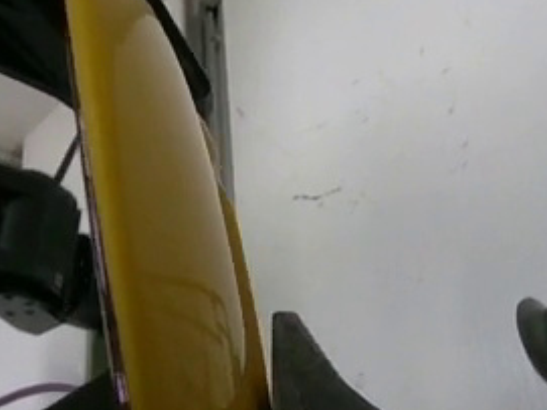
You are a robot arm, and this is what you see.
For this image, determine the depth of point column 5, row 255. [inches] 17.8
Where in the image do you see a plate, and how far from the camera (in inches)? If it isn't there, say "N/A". column 182, row 354, 3.4 inches
